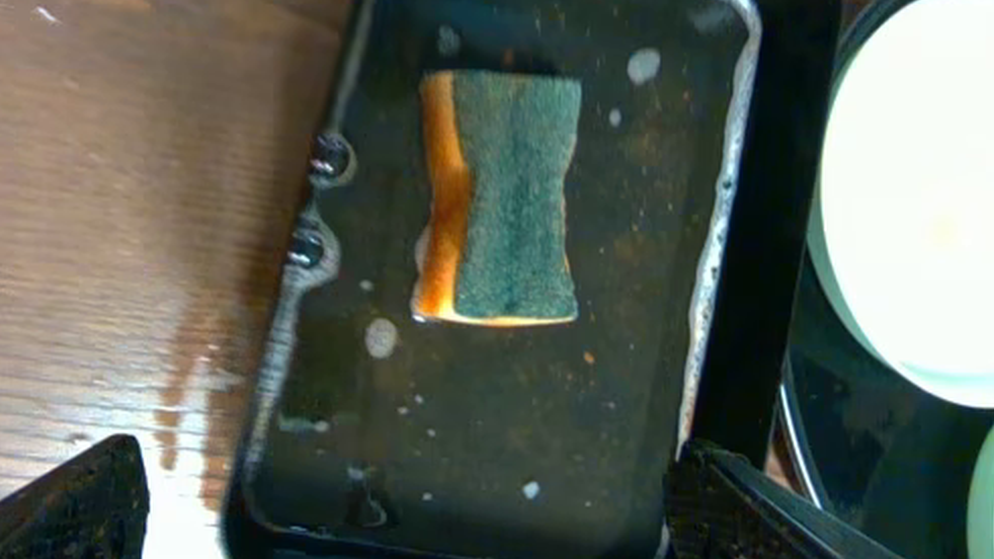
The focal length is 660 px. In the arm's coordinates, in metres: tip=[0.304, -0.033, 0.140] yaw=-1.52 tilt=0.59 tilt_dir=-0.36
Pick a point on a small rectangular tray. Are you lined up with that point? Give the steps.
Small rectangular tray: pixel (472, 450)
Going straight down, the gripper lands at: (299, 362)
Offset right in the picture ≈ 0.065 m
Offset up in the picture ≈ -0.034 m
Picture right, in the arm's axes = (cos(yaw), sin(yaw)) = (cos(-1.52), sin(-1.52)) = (0.051, -0.999)
Picture up, in the arm's axes = (-sin(yaw), cos(yaw)) = (0.999, 0.051)
Move = offset right · picture right + offset up · picture up = 0.065 · (0.051, -0.999) + (-0.034) · (0.999, 0.051) = (-0.031, -0.067) m
New position = tip + move = (0.304, -0.033) + (-0.031, -0.067) = (0.273, -0.100) m
Length of the move = √((-0.031)² + (-0.067)²) = 0.074 m
Lined up (within 0.02 m)? 0.074 ≥ 0.02, so no
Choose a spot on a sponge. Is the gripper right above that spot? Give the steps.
Sponge: pixel (499, 118)
Going straight down, the gripper lands at: (299, 362)
Offset right in the picture ≈ 0.064 m
Offset up in the picture ≈ 0.087 m
Picture right, in the arm's axes = (cos(yaw), sin(yaw)) = (cos(-1.52), sin(-1.52)) = (0.051, -0.999)
Picture up, in the arm's axes = (-sin(yaw), cos(yaw)) = (0.999, 0.051)
Move = offset right · picture right + offset up · picture up = 0.064 · (0.051, -0.999) + 0.087 · (0.999, 0.051) = (0.090, -0.059) m
New position = tip + move = (0.304, -0.033) + (0.090, -0.059) = (0.394, -0.092) m
Length of the move = √(0.090² + (-0.059)²) = 0.108 m
Lined up (within 0.02 m)? 0.108 ≥ 0.02, so no
